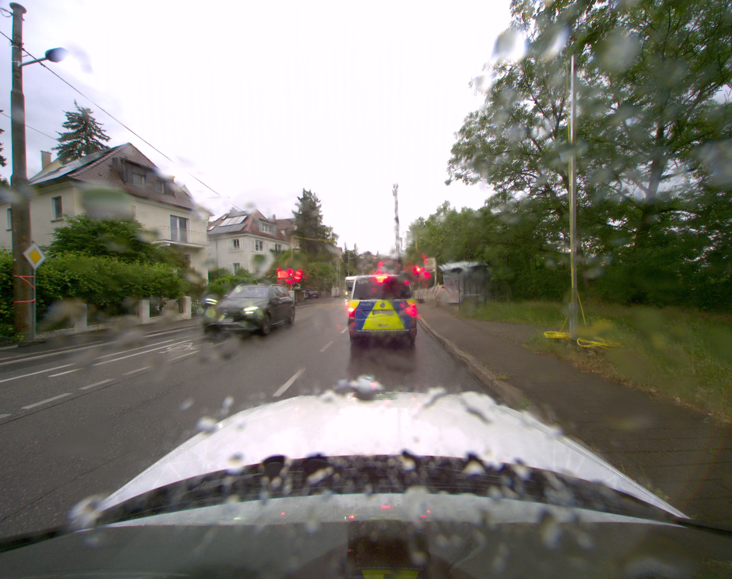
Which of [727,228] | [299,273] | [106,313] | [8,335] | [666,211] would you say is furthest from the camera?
[299,273]

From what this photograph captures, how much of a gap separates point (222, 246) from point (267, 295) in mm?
29555

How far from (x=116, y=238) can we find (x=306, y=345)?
13.0m

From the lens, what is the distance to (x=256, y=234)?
35276 mm

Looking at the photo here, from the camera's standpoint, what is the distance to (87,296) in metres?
9.73

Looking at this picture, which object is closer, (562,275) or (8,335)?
(8,335)

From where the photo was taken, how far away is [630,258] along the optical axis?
10.7 metres

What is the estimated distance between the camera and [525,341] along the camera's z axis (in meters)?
6.39

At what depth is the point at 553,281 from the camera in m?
16.4

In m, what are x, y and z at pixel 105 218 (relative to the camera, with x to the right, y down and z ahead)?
(-14.02, -3.60, 14.47)

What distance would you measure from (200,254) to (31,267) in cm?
1704

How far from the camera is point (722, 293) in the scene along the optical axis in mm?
9481

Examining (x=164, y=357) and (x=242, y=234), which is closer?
(x=164, y=357)

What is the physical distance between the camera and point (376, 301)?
7105 millimetres

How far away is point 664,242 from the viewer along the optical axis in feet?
34.3

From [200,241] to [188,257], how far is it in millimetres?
1731

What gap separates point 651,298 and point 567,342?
9.14m

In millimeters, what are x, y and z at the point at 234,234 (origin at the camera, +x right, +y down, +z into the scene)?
(-17260, -6669, 34579)

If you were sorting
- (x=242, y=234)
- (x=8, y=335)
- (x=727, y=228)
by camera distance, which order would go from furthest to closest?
(x=242, y=234)
(x=727, y=228)
(x=8, y=335)

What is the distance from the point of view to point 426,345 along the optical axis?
7.40 m

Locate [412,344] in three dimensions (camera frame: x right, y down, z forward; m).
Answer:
(1.05, 1.44, 7.03)

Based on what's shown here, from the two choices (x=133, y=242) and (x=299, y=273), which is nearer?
(x=133, y=242)

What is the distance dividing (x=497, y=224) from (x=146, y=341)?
46.2ft
